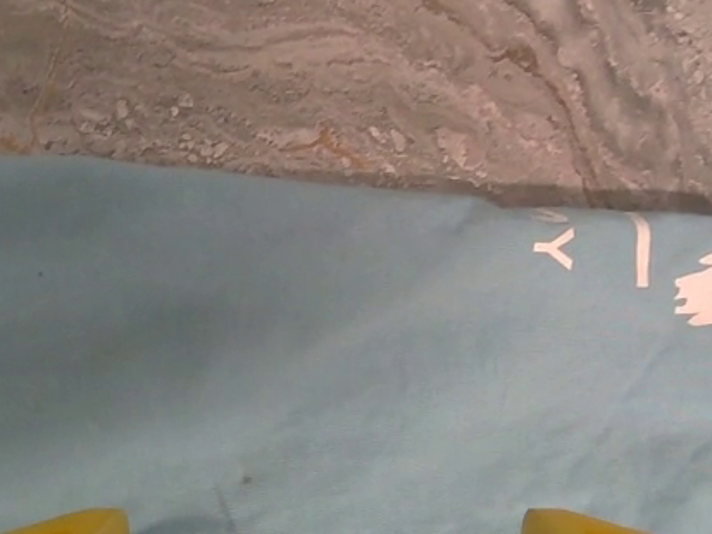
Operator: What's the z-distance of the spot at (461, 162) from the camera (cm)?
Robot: Around 17.5 cm
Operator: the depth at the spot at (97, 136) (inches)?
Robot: Around 5.4 in
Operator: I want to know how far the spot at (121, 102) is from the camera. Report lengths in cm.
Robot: Around 14.0 cm
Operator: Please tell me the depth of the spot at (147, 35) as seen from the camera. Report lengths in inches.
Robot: Around 5.7 in
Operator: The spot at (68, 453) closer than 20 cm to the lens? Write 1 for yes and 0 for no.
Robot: 1
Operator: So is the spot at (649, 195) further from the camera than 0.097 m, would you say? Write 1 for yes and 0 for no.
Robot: 1
